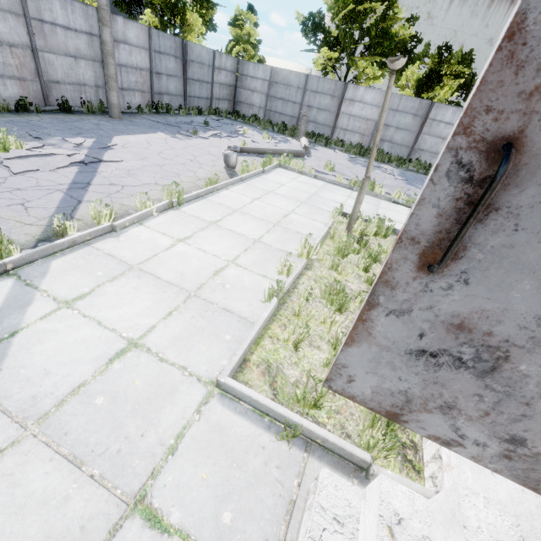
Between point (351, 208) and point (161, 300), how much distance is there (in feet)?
21.0

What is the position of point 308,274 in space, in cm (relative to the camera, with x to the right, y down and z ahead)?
(65, 7, 464)

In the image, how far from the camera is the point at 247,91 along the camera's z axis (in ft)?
71.3

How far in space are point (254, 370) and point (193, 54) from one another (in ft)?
67.2

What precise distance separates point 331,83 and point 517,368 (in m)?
22.9

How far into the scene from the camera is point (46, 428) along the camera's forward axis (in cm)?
210

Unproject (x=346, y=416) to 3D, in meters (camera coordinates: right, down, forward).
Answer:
(0.75, 1.44, 2.66)

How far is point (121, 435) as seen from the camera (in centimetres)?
216

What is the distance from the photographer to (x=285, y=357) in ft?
10.2

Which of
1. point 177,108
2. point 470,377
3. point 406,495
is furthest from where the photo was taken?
point 177,108

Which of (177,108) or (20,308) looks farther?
(177,108)

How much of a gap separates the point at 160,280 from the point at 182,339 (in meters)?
1.12

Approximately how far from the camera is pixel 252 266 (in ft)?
14.8

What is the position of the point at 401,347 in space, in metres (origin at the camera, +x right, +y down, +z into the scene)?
(0.58, 0.33, 1.18)

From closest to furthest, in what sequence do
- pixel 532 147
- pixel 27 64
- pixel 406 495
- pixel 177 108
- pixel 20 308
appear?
pixel 532 147
pixel 406 495
pixel 20 308
pixel 27 64
pixel 177 108

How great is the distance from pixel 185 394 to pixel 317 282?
2.68m

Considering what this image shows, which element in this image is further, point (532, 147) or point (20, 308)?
point (20, 308)

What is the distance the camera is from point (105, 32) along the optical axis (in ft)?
33.8

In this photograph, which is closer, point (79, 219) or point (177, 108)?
point (79, 219)

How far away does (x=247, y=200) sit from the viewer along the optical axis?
6.93m

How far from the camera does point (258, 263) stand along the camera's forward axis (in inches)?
182

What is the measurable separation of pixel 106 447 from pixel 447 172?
108 inches

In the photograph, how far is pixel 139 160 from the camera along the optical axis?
791 cm
